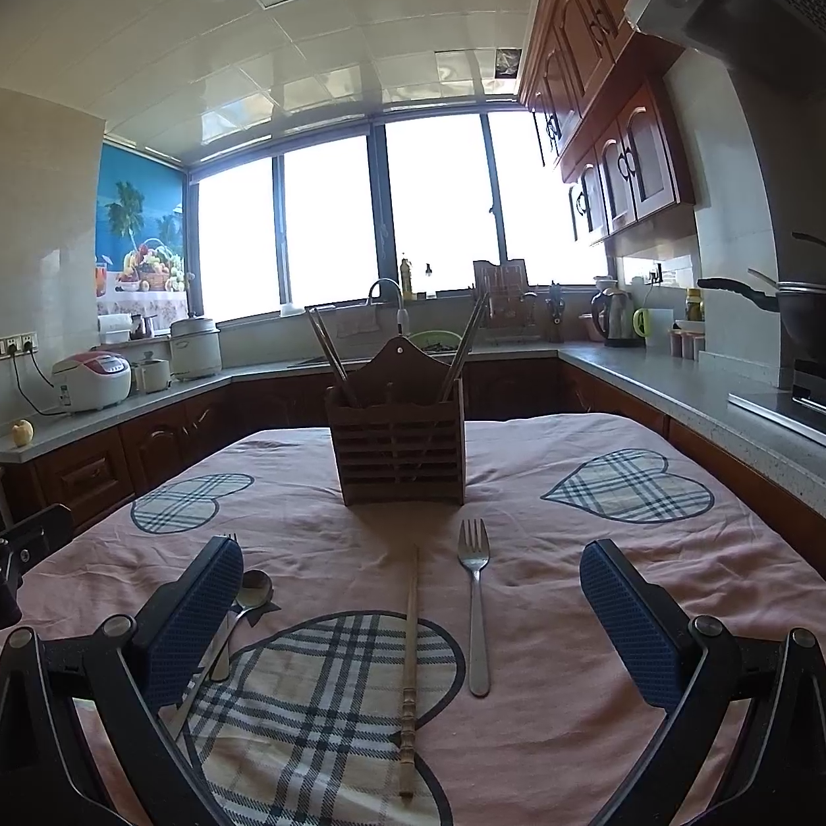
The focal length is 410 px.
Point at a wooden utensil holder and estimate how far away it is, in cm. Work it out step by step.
Position in the image: (394, 452)
Endpoints: (334, 450), (464, 441)
Apparent size = √((464 - 334)² + (450 - 441)²) = 130 px
True size ≈ 14.4 cm
Depth = focal length · true size / apparent size = 410 · 14.4 / 130 = 45.4 cm
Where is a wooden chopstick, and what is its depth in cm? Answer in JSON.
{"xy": [409, 684], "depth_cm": 20.2}
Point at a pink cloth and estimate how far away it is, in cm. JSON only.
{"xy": [563, 723], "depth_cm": 15.7}
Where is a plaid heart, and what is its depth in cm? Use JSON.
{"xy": [629, 485], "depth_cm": 40.7}
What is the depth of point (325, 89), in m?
1.587
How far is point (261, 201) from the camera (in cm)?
219.4
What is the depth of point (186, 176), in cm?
211.2
